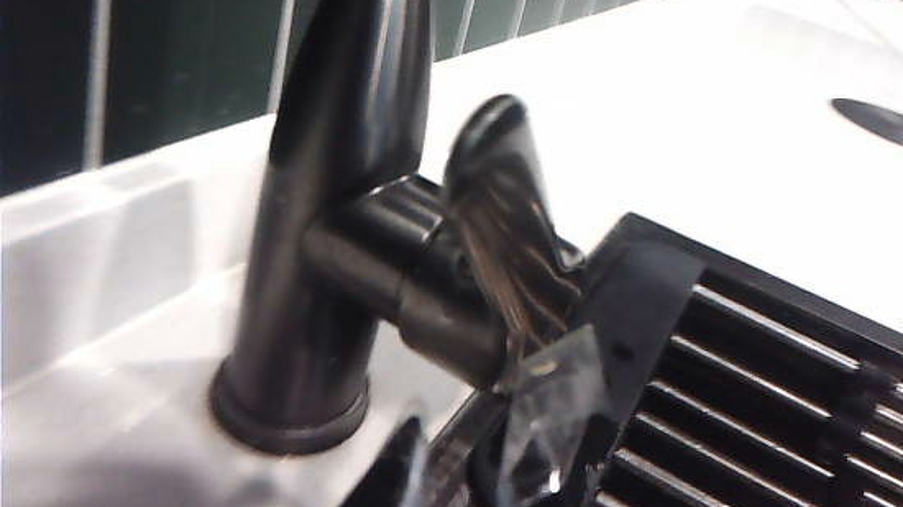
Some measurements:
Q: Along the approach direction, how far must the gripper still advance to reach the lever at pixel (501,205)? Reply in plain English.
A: The remaining forward travel before the fingers are even with the lever at pixel (501,205) is 3.8 centimeters.
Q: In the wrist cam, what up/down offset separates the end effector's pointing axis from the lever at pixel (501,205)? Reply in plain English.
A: Aligning the fingers with the lever at pixel (501,205), as seen in the wrist camera, takes a vertical move of 1.2 centimeters up.
